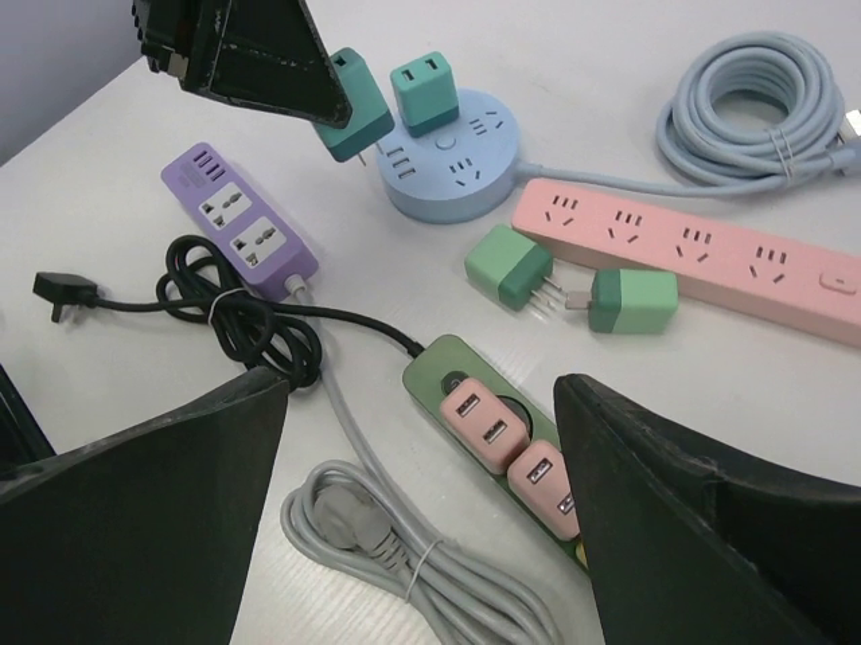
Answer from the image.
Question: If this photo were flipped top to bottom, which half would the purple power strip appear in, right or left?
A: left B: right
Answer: A

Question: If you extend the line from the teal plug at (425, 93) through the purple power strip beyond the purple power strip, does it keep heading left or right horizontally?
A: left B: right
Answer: A

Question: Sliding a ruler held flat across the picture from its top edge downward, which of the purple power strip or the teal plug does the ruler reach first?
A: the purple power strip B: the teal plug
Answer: B

